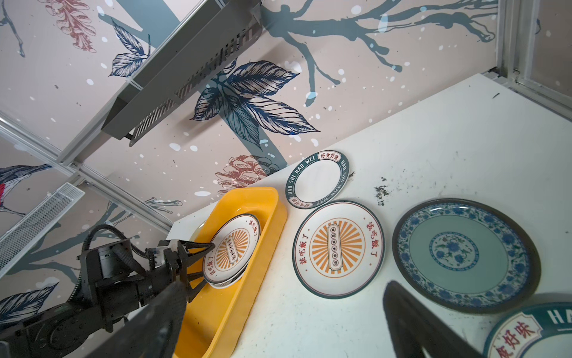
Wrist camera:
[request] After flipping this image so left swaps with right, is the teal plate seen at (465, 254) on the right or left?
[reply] left
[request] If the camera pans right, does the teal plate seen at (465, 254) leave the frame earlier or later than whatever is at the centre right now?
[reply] later
